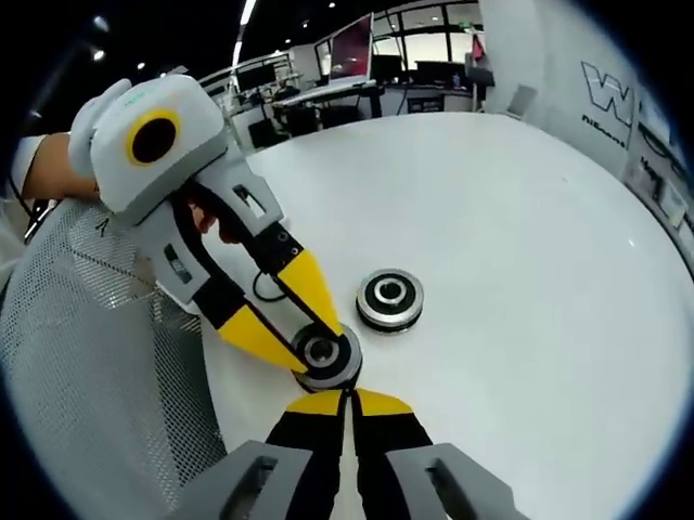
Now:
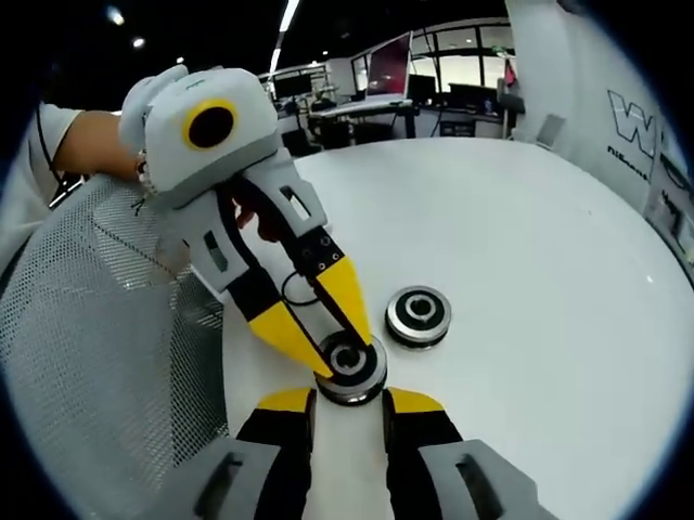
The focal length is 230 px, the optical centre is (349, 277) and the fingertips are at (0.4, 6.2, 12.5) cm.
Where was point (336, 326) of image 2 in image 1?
[307, 319]
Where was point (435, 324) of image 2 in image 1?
[406, 307]
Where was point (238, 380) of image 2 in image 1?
[223, 385]
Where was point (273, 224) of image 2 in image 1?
[231, 226]
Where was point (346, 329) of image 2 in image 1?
[316, 322]
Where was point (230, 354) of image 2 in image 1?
[212, 359]
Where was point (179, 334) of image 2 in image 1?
[161, 345]
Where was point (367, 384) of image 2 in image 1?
[343, 375]
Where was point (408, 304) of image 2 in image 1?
[377, 289]
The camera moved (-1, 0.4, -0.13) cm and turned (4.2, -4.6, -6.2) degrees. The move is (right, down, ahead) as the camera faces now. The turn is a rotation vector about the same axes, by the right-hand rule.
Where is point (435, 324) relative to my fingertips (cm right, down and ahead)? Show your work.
Same point in image 1: (406, 307)
Lens distortion: too large to triangulate
Depth by eye ≈ 13.1 cm
Right of the camera ≈ 5.2 cm
Down from the camera ≈ 2.9 cm
Offset = (right, down, depth) - fingertips = (5.2, 2.9, 13.1) - (0.4, 6.2, 12.5) = (4.8, -3.3, 0.6) cm
Would the fingertips close on that exact spot? no
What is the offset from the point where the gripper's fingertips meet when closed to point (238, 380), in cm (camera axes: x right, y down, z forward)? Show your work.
Same point in image 1: (223, 385)
Lens distortion: too large to triangulate
Depth by eye ≈ 13.5 cm
Right of the camera ≈ -7.8 cm
Down from the camera ≈ 7.2 cm
Offset = (right, down, depth) - fingertips = (-7.8, 7.2, 13.5) - (0.4, 6.2, 12.5) = (-8.2, 1.0, 1.0) cm
Would the fingertips close on that exact spot? no
